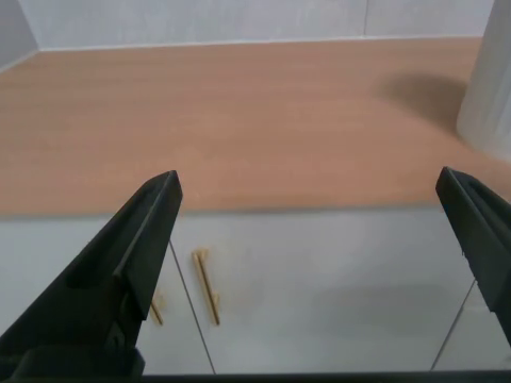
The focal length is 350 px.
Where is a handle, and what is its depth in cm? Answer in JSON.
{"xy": [199, 254], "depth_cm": 41.2}
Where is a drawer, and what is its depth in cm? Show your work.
Position in the image: (342, 283)
Edges: (190, 294), (467, 288)
Span in pixels = sqrt((467 - 190)^2 + (294 - 288)^2) = 277 px
Real span ≈ 39.9 cm
Depth = focal length * real span / span in pixels = 350 * 39.9 / 277 = 50.4 cm
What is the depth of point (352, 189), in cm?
36.8
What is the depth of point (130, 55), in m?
0.766
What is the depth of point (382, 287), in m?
0.488
